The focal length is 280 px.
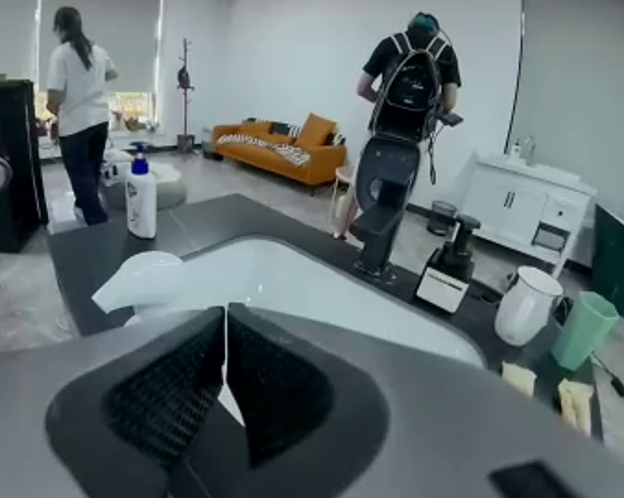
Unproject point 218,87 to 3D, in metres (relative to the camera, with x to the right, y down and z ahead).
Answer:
(-1.438, -2.616, 3.836)

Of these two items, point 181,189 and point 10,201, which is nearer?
point 10,201

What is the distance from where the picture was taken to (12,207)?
3.322ft

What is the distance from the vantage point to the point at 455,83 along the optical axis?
129.6cm

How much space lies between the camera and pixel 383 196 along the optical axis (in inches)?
17.77

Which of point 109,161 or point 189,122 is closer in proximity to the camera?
point 109,161

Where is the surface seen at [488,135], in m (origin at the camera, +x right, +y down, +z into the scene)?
(1.719, -0.946, 2.426)

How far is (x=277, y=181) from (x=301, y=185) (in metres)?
0.29

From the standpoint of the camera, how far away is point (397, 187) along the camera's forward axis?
43.1 cm

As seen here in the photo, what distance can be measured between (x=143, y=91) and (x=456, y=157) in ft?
13.34

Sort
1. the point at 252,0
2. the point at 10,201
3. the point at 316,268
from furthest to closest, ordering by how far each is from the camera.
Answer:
the point at 252,0 → the point at 10,201 → the point at 316,268

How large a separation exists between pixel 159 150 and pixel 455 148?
3.80 metres

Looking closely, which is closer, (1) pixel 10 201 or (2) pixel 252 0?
(1) pixel 10 201

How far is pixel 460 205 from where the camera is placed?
2.54 metres

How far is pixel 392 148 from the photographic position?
1465mm

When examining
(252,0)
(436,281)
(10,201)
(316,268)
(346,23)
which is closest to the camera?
(436,281)

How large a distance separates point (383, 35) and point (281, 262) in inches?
123.49

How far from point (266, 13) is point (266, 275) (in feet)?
13.47

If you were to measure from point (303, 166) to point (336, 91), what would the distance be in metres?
1.08

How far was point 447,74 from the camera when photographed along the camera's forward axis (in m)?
1.27

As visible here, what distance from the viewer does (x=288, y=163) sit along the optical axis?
116.83 inches

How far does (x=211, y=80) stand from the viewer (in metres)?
3.66

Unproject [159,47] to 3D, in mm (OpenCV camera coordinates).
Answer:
(-2054, -2823, 2818)
